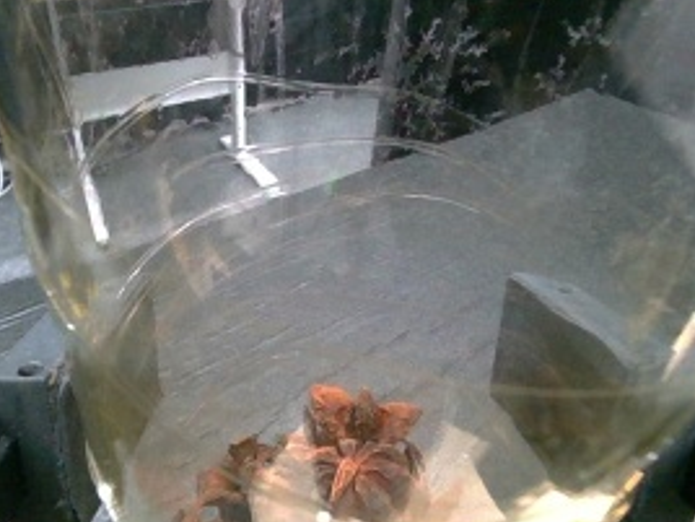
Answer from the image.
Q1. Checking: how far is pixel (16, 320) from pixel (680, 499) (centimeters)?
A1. 19.9cm or so.

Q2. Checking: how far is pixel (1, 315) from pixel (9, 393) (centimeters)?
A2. 15.1cm or so.

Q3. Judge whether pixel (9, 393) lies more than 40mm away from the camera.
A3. yes

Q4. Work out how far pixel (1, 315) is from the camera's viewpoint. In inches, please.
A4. 7.6in from the camera.

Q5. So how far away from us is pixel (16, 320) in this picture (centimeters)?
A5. Approximately 19.1cm.

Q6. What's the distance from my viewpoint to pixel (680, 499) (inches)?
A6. About 3.2in from the camera.

